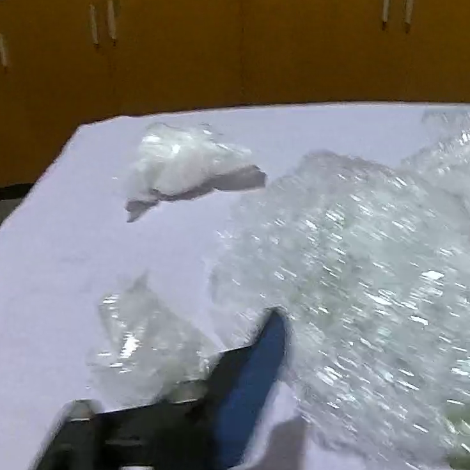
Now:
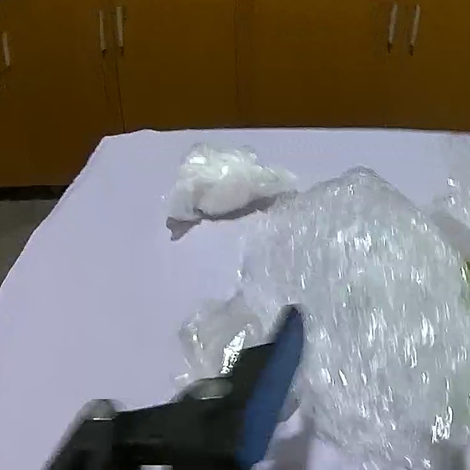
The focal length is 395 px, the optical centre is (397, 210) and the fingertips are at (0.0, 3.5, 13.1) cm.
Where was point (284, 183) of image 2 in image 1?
[239, 158]
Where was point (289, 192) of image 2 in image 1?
[247, 168]
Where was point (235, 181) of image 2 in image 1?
[187, 158]
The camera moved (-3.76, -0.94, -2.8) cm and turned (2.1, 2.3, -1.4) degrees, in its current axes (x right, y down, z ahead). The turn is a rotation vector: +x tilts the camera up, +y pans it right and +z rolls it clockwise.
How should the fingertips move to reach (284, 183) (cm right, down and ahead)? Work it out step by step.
Same point in image 1: (239, 158)
Lens distortion: too large to triangulate
Depth ~ 30.3 cm
Right of the camera ~ -8.9 cm
Down from the camera ~ -2.2 cm
Offset = (right, down, depth) - fingertips = (-8.9, -2.2, 30.3) - (0.0, 3.5, 13.1) = (-8.9, -5.7, 17.2) cm
Would the fingertips close on that exact spot? no
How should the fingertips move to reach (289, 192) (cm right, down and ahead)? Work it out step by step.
Same point in image 1: (247, 168)
Lens distortion: too large to triangulate
Depth ~ 31.1 cm
Right of the camera ~ -8.7 cm
Down from the camera ~ -1.5 cm
Offset = (right, down, depth) - fingertips = (-8.7, -1.5, 31.1) - (0.0, 3.5, 13.1) = (-8.7, -5.0, 18.0) cm
Would the fingertips close on that exact spot? no
